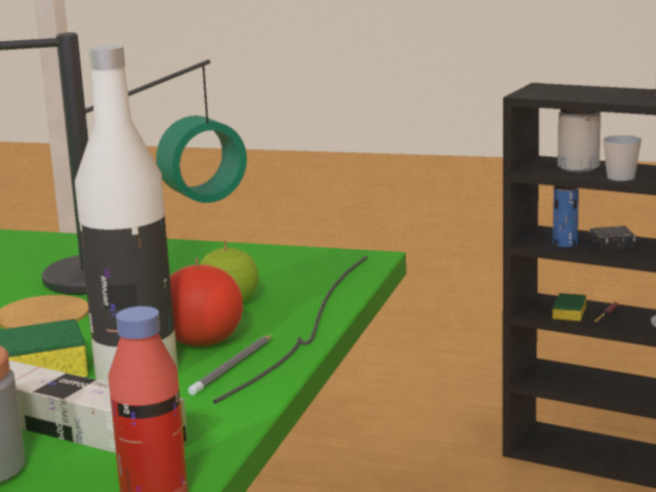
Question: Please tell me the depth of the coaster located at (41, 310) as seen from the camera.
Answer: That's 132 centimetres.

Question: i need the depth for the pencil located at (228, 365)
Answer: The camera is 115 centimetres from the pencil located at (228, 365).

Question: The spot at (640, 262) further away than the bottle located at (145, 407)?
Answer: Yes

